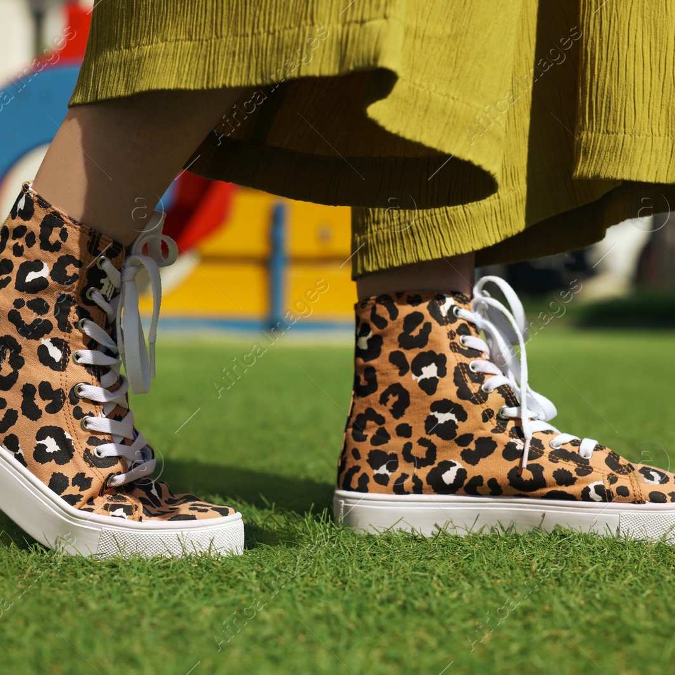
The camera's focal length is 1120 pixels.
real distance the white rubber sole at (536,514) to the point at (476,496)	42 mm
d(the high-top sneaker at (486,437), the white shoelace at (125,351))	256 mm
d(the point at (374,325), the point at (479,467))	128 mm
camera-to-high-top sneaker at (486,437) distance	774 mm
